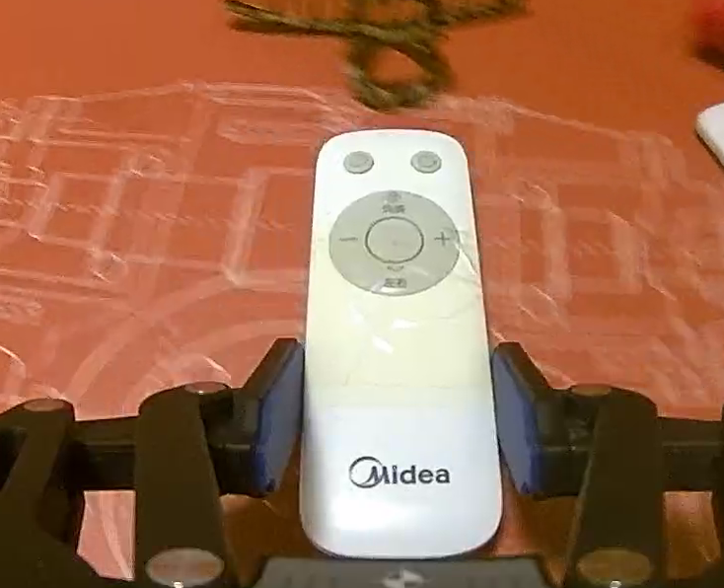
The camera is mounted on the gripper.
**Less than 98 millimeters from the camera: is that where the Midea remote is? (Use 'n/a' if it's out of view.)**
nope

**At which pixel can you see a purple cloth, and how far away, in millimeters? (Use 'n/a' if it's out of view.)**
n/a

